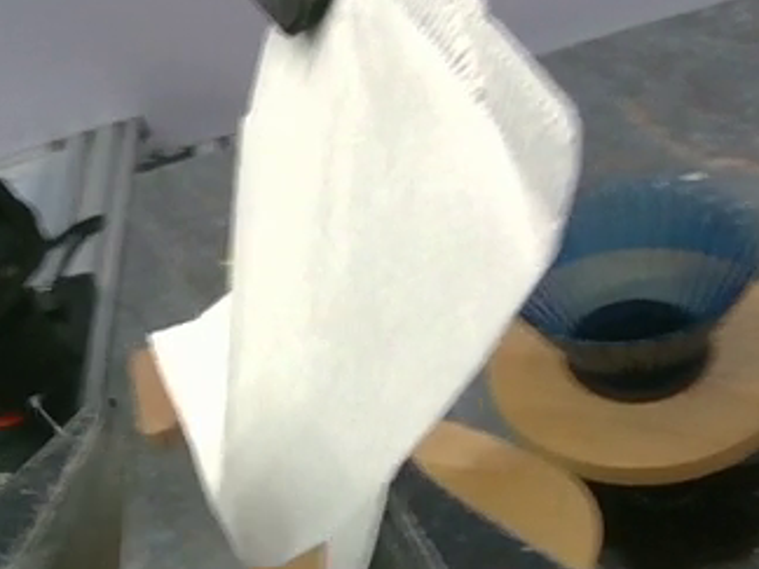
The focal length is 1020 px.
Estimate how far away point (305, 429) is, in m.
0.132
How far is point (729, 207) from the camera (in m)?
0.386
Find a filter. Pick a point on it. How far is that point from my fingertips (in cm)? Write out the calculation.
Where the fingertips would meet: pixel (223, 422), depth ~ 15.0 cm
Filter: pixel (657, 270), depth ~ 42.0 cm
Forward = object depth - fingertip depth = 42.0 - 15.0 = 27.0 cm
Right of the fingertips ~ 17.7 cm
Down from the fingertips ~ -3.2 cm
Total distance = sqrt(forward**2 + right**2 + down**2) = sqrt(27.0**2 + 17.7**2 + (-3.2)**2) = 32.4 cm
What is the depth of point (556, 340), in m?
0.400
